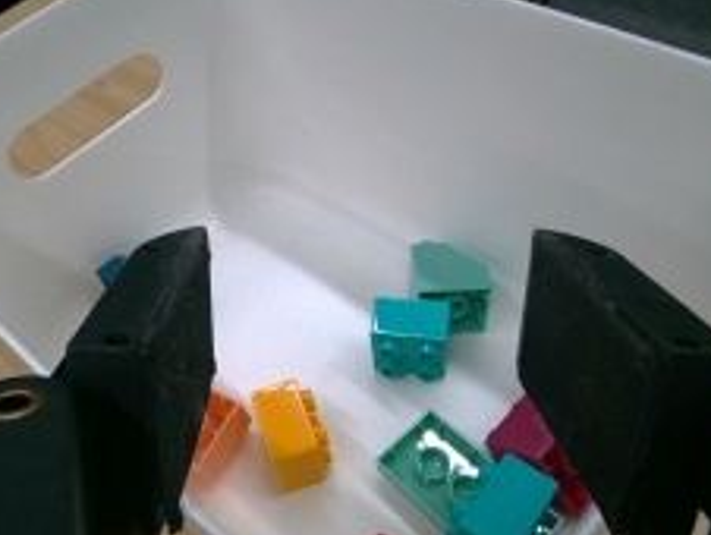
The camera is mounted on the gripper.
- gripper aperture needed for the teal block at pixel (410, 322)?
1. 3 centimeters
2. 2 centimeters
- 1
- distance camera the teal block at pixel (410, 322)
1. 55 centimeters
2. 28 centimeters
- 2
